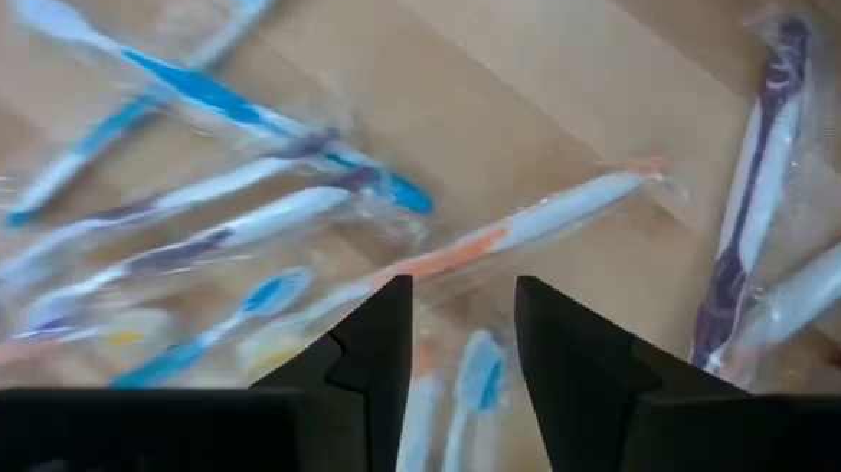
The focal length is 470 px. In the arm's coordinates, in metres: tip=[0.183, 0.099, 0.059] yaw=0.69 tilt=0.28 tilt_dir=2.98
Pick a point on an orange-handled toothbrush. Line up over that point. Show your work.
Orange-handled toothbrush: pixel (536, 226)
Where the gripper would land: (484, 236)
Offset right in the image ≈ 0.019 m
Offset up in the image ≈ 0.004 m
Image right, in the arm's axes = (cos(yaw), sin(yaw)) = (cos(0.69), sin(0.69)) = (0.771, 0.637)
Image up, in the arm's axes = (-sin(yaw), cos(yaw)) = (-0.637, 0.771)
Move = offset right × image right + offset up × image up = 0.019 × (0.771, 0.637) + 0.004 × (-0.637, 0.771) = (0.012, 0.015) m
Target = tip + move = (0.183, 0.099) + (0.012, 0.015) = (0.195, 0.114) m
Distance to move = √(0.012² + 0.015²) = 0.019 m
Lined up before the move (within 0.02 m)? 0.019 < 0.02, so yes
